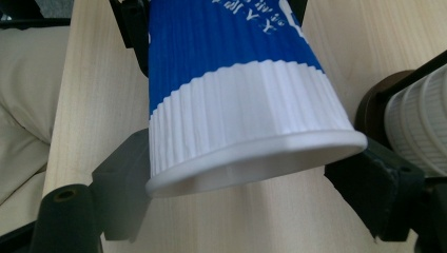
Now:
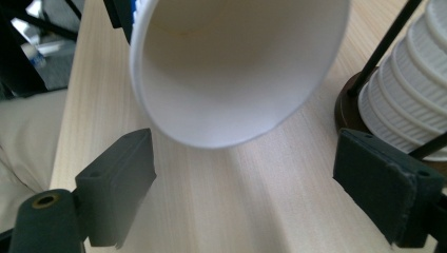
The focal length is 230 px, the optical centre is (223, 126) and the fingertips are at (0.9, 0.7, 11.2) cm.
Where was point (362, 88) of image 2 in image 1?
[394, 94]
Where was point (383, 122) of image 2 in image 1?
[407, 141]
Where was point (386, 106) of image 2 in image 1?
[418, 128]
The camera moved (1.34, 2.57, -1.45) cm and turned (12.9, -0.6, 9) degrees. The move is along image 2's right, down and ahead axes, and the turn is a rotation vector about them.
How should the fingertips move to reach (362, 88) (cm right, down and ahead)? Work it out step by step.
Same point in image 1: (394, 94)
Lens distortion: small
With the camera's turn undone = (394, 94) rotated by (-12.9, 0.6, -9) degrees = (392, 119)
Parallax in y = 119 − 88 = 31 px
Pixels from centre = 119 − 126 = -7 px
Depth = (focal length × move down − pixels from centre × move ahead) / parallax = (230 × 2.57 − (-7) × (-1.45)) / 31 = (591.1 − 10.15) / 31 = 580.95 / 31 = 18.7 cm
Right of the camera = (x − centre x) × depth / focal length = (362 − 223) × 18.7 / 230 = 11.3 cm
Down from the camera = (y − centre y) × depth / focal length = (88 − 126) × 18.7 / 230 = -3.1 cm
Offset = (right, down, depth) − fingertips = (11.3, -3.1, 18.7) − (0.9, 0.7, 11.2) = (10.4, -3.8, 7.5) cm
If I closed now, would that point be between the fingertips? no
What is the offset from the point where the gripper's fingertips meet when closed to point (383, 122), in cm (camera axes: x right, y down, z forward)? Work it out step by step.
Same point in image 1: (407, 141)
Lens distortion: small
With the camera's turn undone = (407, 141) rotated by (-12.9, 0.6, -9) degrees = (420, 164)
Parallax in y = 164 − 122 = 42 px
Pixels from centre = 164 − 126 = 38 px
Depth = (focal length × move down − pixels from centre × move ahead) / parallax = (230 × 2.57 − 38 × (-1.45)) / 42 = (591.1 − (-55.1)) / 42 = 646.2 / 42 = 15.4 cm
Right of the camera = (x − centre x) × depth / focal length = (383 − 223) × 15.4 / 230 = 10.7 cm
Down from the camera = (y − centre y) × depth / focal length = (122 − 126) × 15.4 / 230 = -0.3 cm
Offset = (right, down, depth) − fingertips = (10.7, -0.3, 15.4) − (0.9, 0.7, 11.2) = (9.8, -1.0, 4.2) cm
If I closed now, would that point be between the fingertips? no
